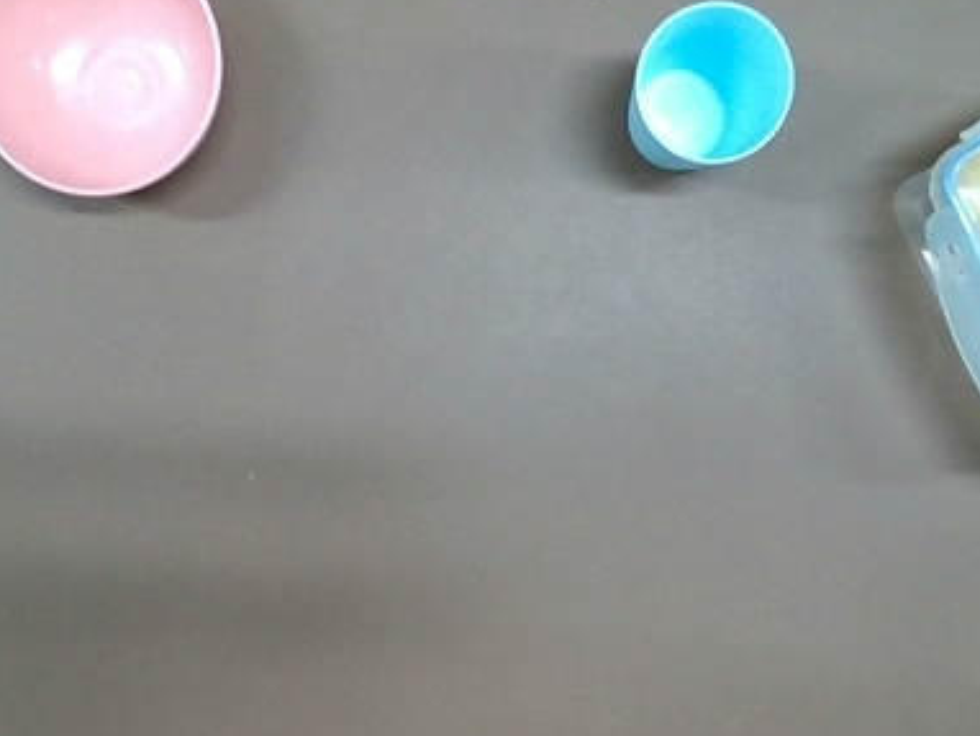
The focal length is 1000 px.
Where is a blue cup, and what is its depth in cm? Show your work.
Position in the image: (711, 98)
Edges: (711, 1), (711, 165)
Size in the image = 165 - 1 = 164 px
Actual size ~ 8.6 cm
Distance from the camera = focal length * actual size / size in the image = 1000 * 8.6 / 164 = 52.4 cm
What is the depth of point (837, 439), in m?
0.58
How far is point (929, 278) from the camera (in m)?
0.55
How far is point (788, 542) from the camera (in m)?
0.58
